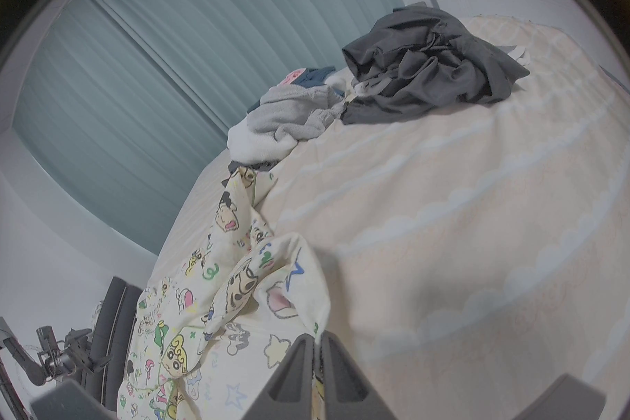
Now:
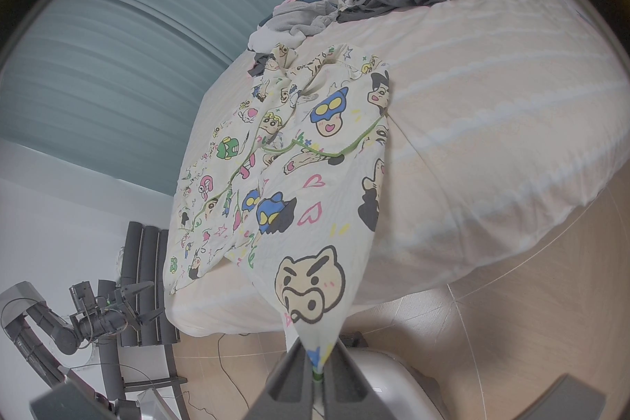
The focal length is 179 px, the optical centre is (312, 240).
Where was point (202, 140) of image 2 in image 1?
[171, 250]
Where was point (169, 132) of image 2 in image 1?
[167, 196]
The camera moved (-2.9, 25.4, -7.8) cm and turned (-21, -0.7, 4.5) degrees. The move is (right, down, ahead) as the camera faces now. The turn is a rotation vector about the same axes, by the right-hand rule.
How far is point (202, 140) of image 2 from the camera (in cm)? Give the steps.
In image 1: (171, 250)
Lens distortion: too large to triangulate
Depth ≈ 52.2 cm
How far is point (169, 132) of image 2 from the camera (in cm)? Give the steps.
In image 1: (167, 196)
Lens distortion: too large to triangulate
Depth ≈ 124.9 cm
